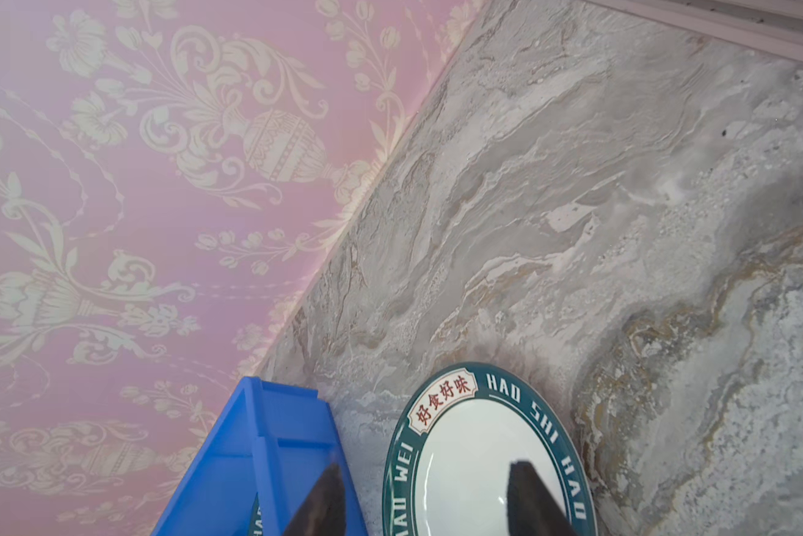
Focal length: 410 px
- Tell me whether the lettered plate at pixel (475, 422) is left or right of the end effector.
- right
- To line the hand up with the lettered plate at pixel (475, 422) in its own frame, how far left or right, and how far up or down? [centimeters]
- right: 4.2 centimeters / down: 16.1 centimeters
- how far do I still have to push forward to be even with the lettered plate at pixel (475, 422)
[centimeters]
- 16.3 centimeters
